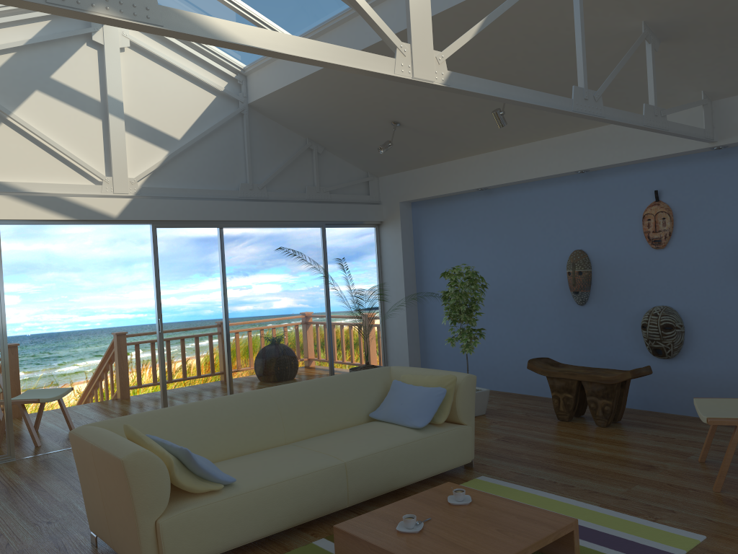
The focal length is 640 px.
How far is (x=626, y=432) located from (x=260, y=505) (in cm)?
316

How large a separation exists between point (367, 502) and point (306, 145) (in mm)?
4516

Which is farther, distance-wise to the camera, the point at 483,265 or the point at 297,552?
the point at 483,265

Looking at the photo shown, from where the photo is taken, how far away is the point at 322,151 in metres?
7.44

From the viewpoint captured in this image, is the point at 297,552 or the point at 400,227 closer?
the point at 297,552

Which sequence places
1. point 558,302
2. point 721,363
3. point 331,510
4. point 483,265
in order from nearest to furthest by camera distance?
point 331,510 < point 721,363 < point 558,302 < point 483,265

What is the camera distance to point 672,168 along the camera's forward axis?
543 centimetres

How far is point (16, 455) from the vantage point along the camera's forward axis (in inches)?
216

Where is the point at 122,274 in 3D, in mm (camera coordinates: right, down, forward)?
(-4694, -48, 12189)

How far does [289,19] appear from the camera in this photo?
226 inches

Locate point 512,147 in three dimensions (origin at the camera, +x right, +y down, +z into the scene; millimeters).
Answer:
(1439, -1301, 6429)

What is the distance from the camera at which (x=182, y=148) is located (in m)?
6.33

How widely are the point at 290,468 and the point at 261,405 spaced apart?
699 mm

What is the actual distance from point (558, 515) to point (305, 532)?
135cm

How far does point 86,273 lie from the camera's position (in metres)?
11.9

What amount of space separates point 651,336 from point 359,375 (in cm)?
261

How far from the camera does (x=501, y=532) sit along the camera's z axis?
2818 mm

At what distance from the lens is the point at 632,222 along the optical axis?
572 cm

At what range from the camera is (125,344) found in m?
7.89

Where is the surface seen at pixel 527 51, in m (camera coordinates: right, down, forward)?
(1.22, -1.72, 4.89)

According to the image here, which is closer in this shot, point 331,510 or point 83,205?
point 331,510

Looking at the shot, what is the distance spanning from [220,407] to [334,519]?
968 millimetres

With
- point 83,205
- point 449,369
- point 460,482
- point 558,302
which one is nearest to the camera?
point 460,482
